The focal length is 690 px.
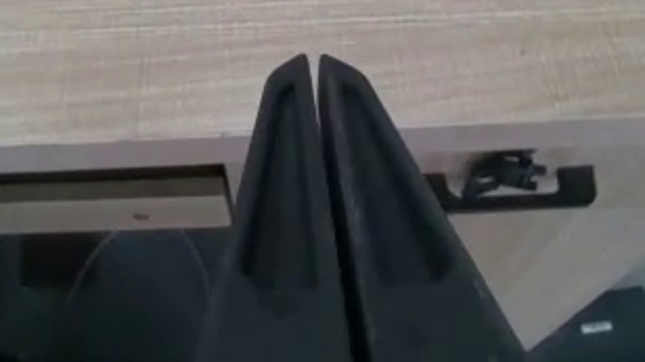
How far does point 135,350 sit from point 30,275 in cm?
20.0

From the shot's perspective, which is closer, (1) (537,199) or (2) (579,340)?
(1) (537,199)

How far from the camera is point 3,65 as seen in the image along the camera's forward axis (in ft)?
1.012

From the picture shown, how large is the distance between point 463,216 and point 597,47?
0.130 metres

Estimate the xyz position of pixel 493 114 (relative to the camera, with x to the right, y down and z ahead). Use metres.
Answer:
(0.073, -0.030, 0.306)

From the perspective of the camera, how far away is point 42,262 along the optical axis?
0.986 meters

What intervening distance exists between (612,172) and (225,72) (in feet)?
0.678

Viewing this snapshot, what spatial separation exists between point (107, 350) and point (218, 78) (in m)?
0.727

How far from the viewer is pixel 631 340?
0.940 metres

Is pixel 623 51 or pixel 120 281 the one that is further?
pixel 120 281

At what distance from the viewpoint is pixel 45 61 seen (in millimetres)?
311

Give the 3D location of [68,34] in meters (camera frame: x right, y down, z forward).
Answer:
(-0.125, -0.072, 0.319)

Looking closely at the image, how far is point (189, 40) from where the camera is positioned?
319 mm

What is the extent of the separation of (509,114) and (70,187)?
22.5 cm

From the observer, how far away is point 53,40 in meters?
0.317

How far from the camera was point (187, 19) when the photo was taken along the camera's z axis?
0.325 meters

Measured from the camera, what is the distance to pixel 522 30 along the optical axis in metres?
0.328

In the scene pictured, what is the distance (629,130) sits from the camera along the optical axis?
321mm

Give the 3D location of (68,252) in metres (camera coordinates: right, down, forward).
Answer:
(-0.382, 0.106, 0.998)
